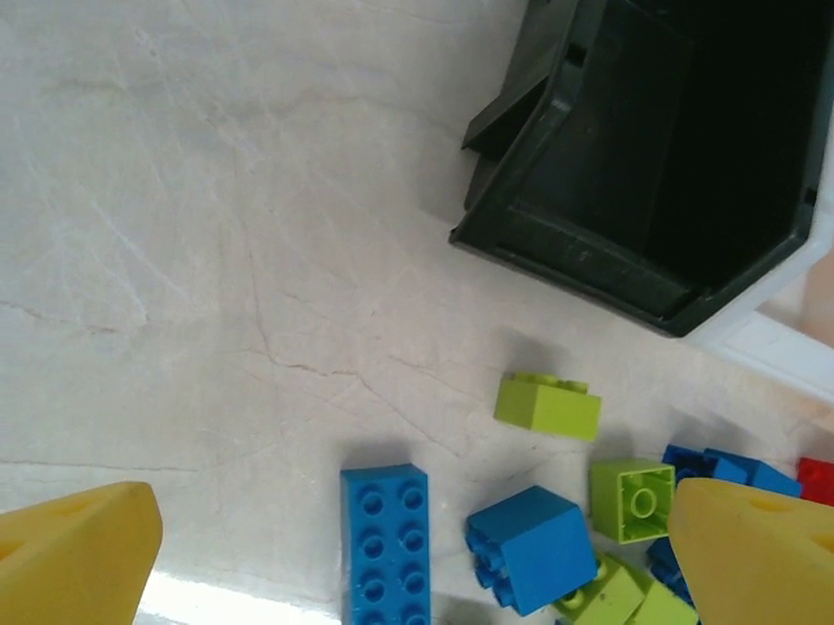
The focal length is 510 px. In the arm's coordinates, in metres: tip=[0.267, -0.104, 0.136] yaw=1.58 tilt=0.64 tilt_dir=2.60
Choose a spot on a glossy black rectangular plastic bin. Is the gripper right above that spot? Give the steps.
Glossy black rectangular plastic bin: at (588, 248)
Where the gripper would land: (303, 425)
Gap right in the image ≈ 0.104 m
Gap up in the image ≈ 0.069 m
Image right, in the arm's axes = (cos(yaw), sin(yaw)) = (cos(1.58), sin(1.58)) = (-0.009, 1.000)
Image up, in the arm's axes = (-sin(yaw), cos(yaw)) = (-1.000, -0.009)
Move = gap right * image right + gap up * image up = 0.104 * (-0.009, 1.000) + 0.069 * (-1.000, -0.009) = (-0.070, 0.103) m
New position = tip + move = (0.267, -0.104) + (-0.070, 0.103) = (0.197, -0.001) m
Length of the move = sqrt((-0.070)^2 + 0.103^2) = 0.125 m
Lined up (within 0.02 m)? 0.125 >= 0.02, so no
